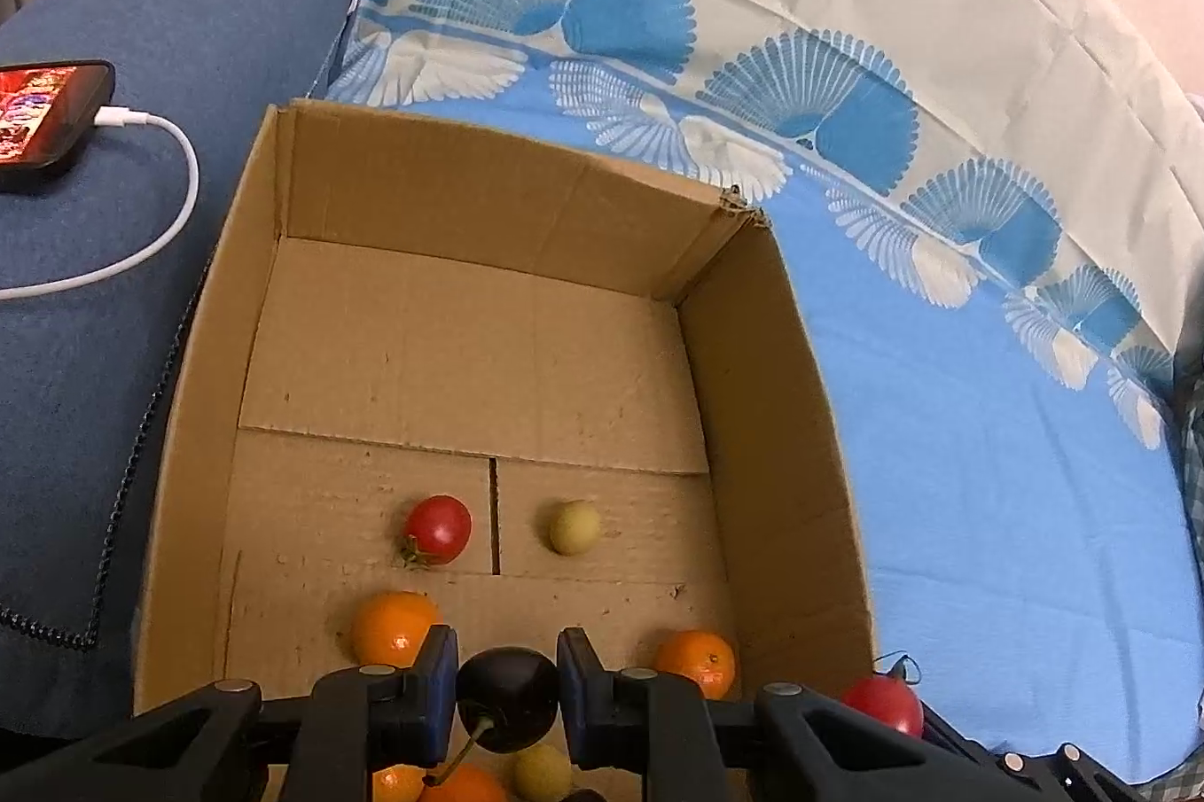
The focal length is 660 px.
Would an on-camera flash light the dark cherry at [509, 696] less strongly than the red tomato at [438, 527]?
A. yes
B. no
B
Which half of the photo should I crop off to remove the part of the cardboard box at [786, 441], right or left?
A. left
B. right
B
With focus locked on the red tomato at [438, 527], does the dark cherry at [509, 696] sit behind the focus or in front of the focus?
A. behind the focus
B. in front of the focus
B
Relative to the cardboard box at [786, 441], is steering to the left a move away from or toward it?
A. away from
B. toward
A
